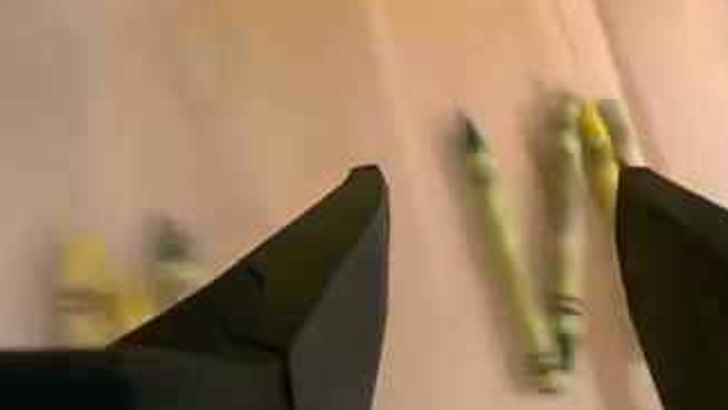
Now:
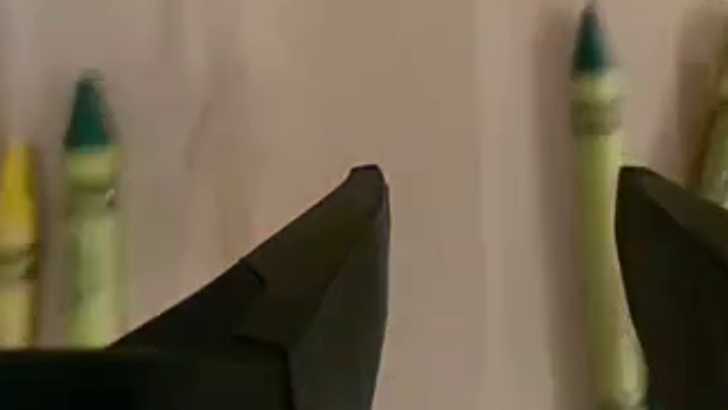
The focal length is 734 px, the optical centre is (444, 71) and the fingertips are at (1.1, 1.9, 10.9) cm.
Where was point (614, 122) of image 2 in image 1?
[494, 176]
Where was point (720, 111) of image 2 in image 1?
[556, 158]
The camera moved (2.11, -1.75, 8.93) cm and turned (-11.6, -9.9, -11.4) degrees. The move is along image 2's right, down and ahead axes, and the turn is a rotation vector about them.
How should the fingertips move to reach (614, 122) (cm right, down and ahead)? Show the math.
In image 1: (494, 176)
Lens distortion: small
Corrected for the turn = (494, 176) rotated by (11.6, 9.9, 11.4) degrees = (615, 49)
Disparity in y = 49 − 122 = -73 px
Pixels from centre = 49 − 71 = -22 px
Depth = (focal length × move down − pixels from centre × move ahead) ÷ disparity = (734 × (-1.75) − (-22) × 8.93) ÷ (-73) = (-1284.5 − (-196.46)) ÷ (-73) = -1088.04 ÷ (-73) = 14.9 cm
Right of the camera = (x − centre x) × depth ÷ focal length = (614 − 444) × 14.9 ÷ 734 = 3.5 cm
Down from the camera = (y − centre y) × depth ÷ focal length = (122 − 71) × 14.9 ÷ 734 = 1.0 cm
Offset = (right, down, depth) − fingertips = (3.5, 1.0, 14.9) − (1.1, 1.9, 10.9) = (2.4, -0.9, 4.0) cm
Between the fingers? no
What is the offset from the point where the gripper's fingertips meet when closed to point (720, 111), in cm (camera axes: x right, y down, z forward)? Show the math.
In image 1: (556, 158)
Lens distortion: small
Corrected for the turn = (556, 158) rotated by (11.6, 9.9, 11.4) degrees = (684, 44)
Disparity in y = 44 − 111 = -67 px
Pixels from centre = 44 − 71 = -27 px
Depth = (focal length × move down − pixels from centre × move ahead) ÷ disparity = (734 × (-1.75) − (-27) × 8.93) ÷ (-67) = (-1284.5 − (-241.11)) ÷ (-67) = -1043.39 ÷ (-67) = 15.6 cm
Right of the camera = (x − centre x) × depth ÷ focal length = (720 − 444) × 15.6 ÷ 734 = 5.9 cm
Down from the camera = (y − centre y) × depth ÷ focal length = (111 − 71) × 15.6 ÷ 734 = 0.9 cm
Offset = (right, down, depth) − fingertips = (5.9, 0.9, 15.6) − (1.1, 1.9, 10.9) = (4.8, -1.0, 4.7) cm
Between the fingers? no
